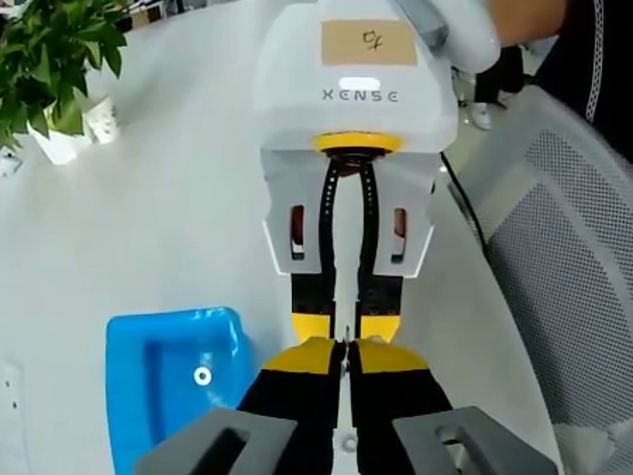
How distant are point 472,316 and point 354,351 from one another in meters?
0.183

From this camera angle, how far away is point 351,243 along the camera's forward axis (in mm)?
294

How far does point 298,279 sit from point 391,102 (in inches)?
4.05

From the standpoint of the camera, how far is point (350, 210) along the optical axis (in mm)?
317

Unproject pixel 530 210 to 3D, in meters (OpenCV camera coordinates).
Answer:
(0.228, -0.023, 0.258)

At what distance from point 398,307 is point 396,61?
11.7 centimetres

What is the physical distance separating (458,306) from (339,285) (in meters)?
0.113

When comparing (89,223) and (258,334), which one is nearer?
(258,334)

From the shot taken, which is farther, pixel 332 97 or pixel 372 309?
pixel 372 309

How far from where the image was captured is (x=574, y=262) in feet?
0.667

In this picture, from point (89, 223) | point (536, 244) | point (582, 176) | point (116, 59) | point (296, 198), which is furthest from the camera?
point (116, 59)

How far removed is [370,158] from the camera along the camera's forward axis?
0.303ft

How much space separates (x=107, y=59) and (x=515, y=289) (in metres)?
0.692

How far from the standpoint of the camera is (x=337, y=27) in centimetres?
6.6

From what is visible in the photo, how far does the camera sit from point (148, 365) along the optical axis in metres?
0.221

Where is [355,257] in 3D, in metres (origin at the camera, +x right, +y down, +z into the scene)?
(0.038, 0.019, 0.284)

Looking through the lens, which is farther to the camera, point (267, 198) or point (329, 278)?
point (267, 198)

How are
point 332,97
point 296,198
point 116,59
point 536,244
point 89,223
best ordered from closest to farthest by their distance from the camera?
point 332,97
point 296,198
point 536,244
point 89,223
point 116,59

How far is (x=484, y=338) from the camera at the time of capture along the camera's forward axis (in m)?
0.226

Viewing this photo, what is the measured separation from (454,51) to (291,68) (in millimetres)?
53

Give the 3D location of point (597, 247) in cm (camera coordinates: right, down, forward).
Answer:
(25.1, 1.8, 18.0)

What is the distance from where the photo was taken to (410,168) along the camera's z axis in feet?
0.427

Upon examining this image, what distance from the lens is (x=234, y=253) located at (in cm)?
29.3
